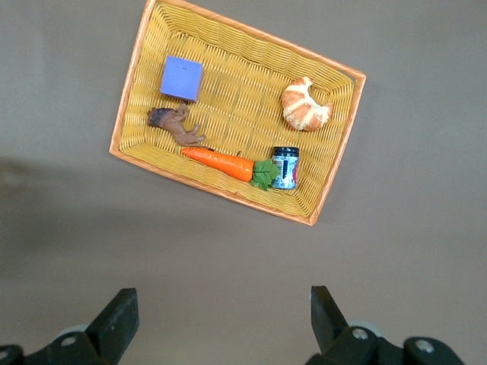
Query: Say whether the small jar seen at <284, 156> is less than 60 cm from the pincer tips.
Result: Yes
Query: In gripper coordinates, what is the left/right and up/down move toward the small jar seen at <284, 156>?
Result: Right 8.7 cm, up 6.6 cm
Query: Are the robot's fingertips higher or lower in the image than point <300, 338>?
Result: Higher
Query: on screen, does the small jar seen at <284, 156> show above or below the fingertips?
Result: Above
